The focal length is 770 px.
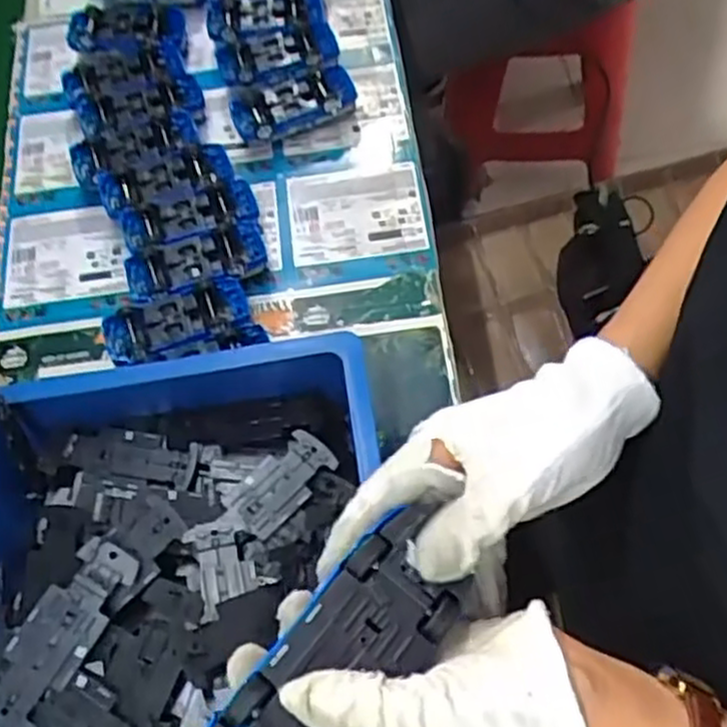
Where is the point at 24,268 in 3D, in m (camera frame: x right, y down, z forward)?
(-0.344, -0.096, 0.778)

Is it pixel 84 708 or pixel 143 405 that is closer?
pixel 84 708

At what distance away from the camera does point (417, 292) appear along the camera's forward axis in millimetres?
728

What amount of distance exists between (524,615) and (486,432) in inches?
3.08

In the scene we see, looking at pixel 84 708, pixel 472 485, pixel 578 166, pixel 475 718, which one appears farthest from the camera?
pixel 578 166

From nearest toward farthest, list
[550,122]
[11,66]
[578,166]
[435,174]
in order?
1. [11,66]
2. [435,174]
3. [578,166]
4. [550,122]

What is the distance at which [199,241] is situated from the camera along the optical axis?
0.724 meters

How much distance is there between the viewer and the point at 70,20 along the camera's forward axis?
3.039ft

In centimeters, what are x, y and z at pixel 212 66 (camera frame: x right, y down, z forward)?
(-17.3, -34.0, 87.7)

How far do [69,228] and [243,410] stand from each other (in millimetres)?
323

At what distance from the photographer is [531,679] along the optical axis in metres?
0.285

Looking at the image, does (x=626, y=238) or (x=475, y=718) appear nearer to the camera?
(x=475, y=718)

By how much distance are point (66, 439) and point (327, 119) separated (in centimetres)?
41.9

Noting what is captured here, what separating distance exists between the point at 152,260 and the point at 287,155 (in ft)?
0.631

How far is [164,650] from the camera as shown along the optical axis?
507 mm

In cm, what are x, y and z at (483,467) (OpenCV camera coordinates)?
(5.2, 4.5, 33.0)

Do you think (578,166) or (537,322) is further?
(578,166)

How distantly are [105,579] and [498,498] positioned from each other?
31.9 centimetres

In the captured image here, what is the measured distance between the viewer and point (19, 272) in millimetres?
775

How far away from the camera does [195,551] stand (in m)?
0.543

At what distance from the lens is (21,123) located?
861 mm

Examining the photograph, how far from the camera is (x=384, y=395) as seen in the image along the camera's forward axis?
2.202 ft

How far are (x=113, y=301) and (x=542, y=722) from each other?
1.930ft
